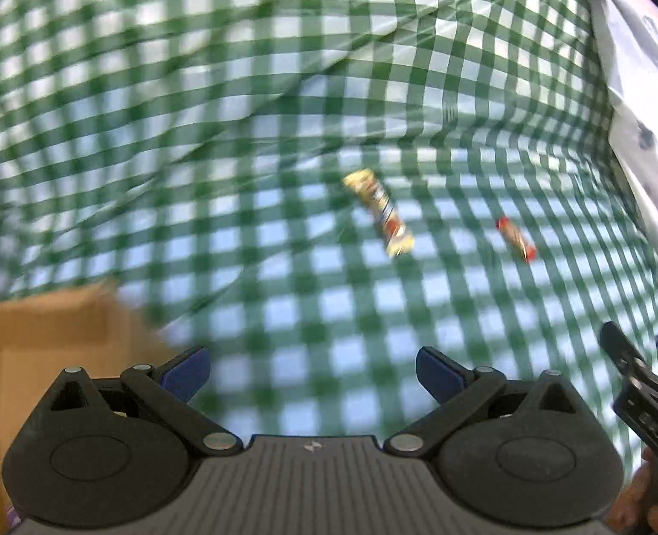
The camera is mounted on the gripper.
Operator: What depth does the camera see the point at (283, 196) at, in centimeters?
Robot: Around 40.9 centimeters
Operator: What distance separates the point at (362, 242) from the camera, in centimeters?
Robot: Around 37.9 centimeters
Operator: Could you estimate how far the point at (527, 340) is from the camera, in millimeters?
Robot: Around 325 millimeters
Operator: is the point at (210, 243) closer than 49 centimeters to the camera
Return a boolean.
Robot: True
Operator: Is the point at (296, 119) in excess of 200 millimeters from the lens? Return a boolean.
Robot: True
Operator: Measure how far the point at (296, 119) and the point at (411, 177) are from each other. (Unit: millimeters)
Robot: Around 183 millimeters
